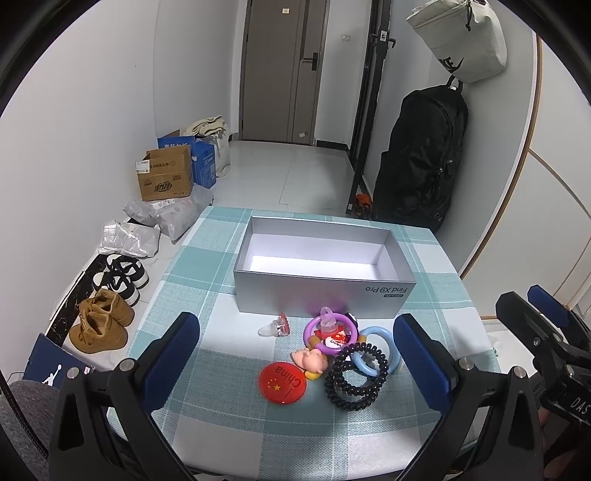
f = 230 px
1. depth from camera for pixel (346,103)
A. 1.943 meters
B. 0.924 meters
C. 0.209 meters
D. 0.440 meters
A. 1.943 meters
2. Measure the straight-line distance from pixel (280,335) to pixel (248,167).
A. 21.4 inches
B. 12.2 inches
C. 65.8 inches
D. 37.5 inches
C. 65.8 inches
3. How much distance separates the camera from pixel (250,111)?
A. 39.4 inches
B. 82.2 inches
B. 82.2 inches
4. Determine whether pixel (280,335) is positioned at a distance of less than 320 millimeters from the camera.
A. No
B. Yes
B. Yes
